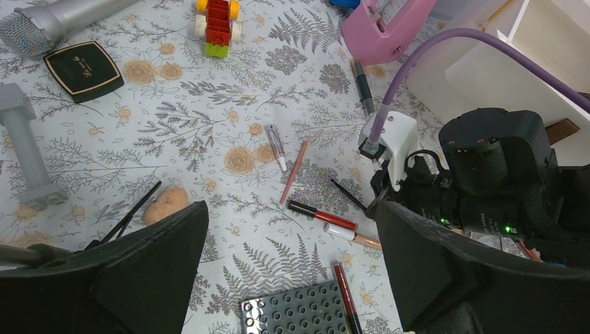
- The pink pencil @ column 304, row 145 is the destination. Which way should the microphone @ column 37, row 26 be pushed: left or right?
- right
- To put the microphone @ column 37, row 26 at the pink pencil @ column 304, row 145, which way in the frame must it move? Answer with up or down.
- down
